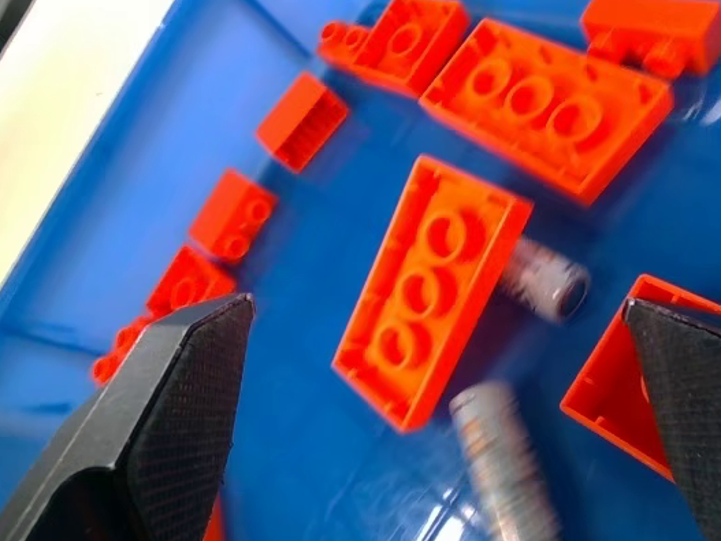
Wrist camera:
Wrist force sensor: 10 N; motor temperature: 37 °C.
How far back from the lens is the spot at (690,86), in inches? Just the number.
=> 5.1
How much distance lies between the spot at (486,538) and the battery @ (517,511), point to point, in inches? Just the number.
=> 0.7
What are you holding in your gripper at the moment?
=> Nothing
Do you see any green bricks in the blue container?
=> No, there are no green bricks in view.
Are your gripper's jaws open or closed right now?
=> Open
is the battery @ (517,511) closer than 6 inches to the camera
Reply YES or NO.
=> YES
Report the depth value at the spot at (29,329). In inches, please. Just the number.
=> 7.7
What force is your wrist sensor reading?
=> 10 N
